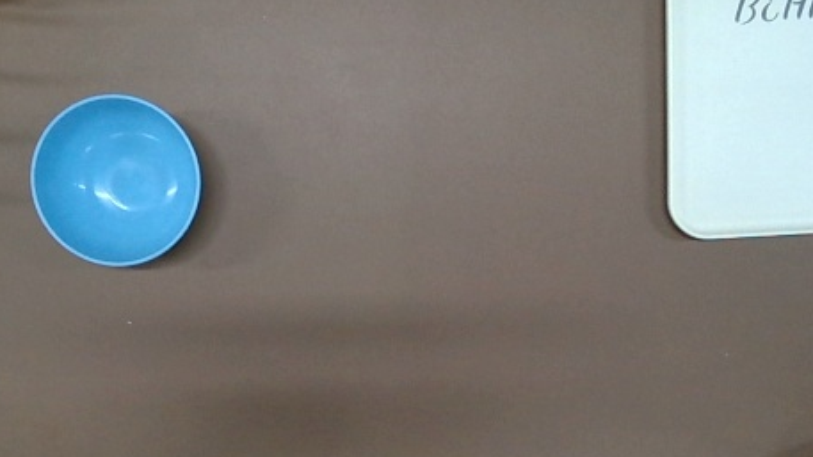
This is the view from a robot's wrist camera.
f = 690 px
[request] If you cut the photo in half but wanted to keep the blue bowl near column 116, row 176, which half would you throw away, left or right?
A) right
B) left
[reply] A
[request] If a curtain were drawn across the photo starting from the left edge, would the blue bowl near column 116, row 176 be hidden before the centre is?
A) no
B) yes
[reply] B
